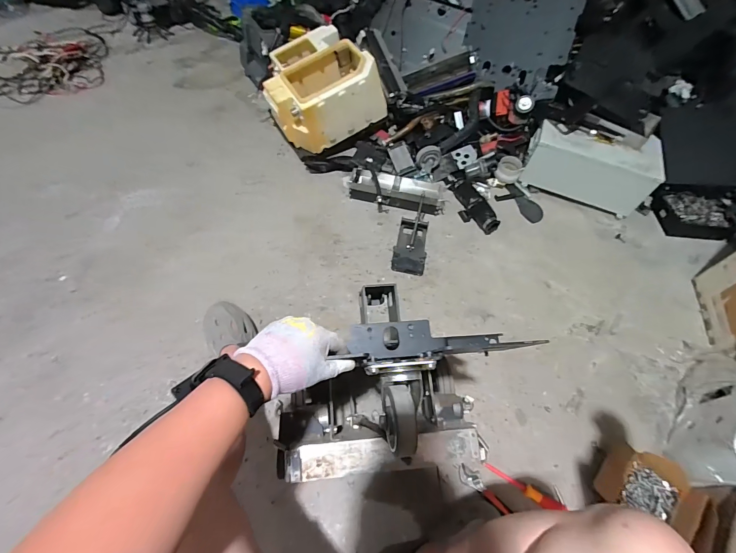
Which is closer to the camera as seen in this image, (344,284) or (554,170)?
(344,284)

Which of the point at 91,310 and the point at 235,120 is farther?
the point at 235,120

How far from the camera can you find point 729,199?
1.264 meters

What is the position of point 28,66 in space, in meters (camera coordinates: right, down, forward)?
(-1.716, -1.058, 1.764)

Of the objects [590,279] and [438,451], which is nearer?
[438,451]

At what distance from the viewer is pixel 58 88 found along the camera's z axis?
1652mm

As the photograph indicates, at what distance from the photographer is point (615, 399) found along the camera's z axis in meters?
0.975

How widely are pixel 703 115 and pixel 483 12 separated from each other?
940 millimetres

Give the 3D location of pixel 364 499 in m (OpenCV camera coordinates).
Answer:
(-0.008, 0.503, 0.788)

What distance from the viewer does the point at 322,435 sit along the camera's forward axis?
691 millimetres

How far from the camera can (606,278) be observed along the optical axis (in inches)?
46.58

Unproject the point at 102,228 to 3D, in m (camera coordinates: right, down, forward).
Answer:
(-0.907, -0.165, 1.194)

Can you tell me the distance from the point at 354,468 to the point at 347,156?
115.0 centimetres

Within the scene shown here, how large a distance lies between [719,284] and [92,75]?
2.711 metres

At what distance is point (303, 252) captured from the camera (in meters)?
1.181

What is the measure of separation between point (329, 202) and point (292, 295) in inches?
16.67

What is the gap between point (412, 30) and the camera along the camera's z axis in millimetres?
1513

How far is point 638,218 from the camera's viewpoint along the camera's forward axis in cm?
130.7

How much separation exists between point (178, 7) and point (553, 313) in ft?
8.104

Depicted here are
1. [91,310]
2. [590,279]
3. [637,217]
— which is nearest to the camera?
[91,310]

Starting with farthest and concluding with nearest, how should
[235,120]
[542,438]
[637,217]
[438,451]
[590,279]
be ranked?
1. [235,120]
2. [637,217]
3. [590,279]
4. [542,438]
5. [438,451]

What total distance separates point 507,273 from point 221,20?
2.071m

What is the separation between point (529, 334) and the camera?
1062 mm
